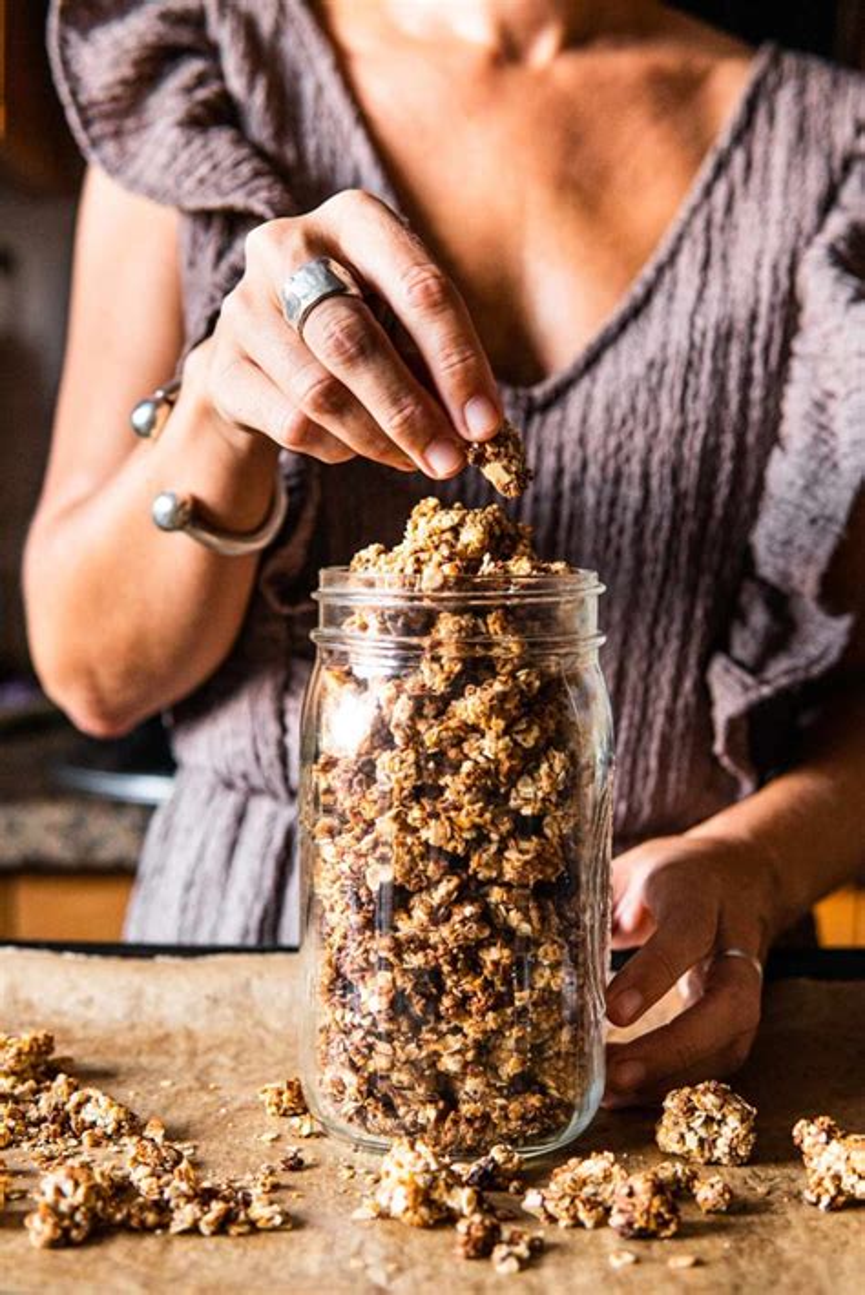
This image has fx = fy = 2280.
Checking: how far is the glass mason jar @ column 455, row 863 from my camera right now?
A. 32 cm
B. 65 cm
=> B. 65 cm
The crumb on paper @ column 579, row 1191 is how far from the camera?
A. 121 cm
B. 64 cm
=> B. 64 cm
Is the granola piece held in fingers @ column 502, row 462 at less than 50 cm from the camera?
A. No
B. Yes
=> A. No
